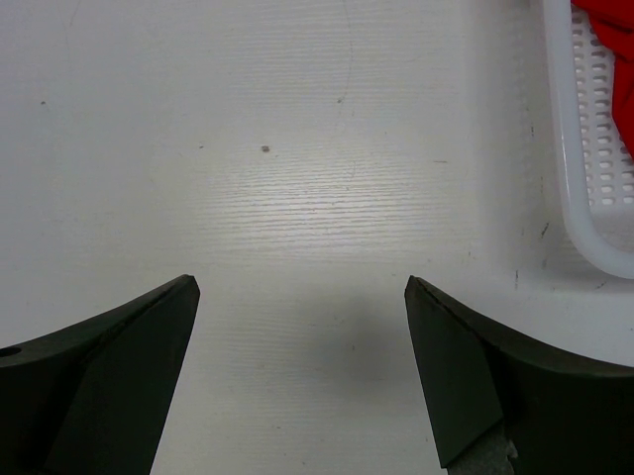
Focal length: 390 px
Q: does the red cloth seen at <610, 15> fall within 70 centimetres of gripper tips
Yes or no?
A: Yes.
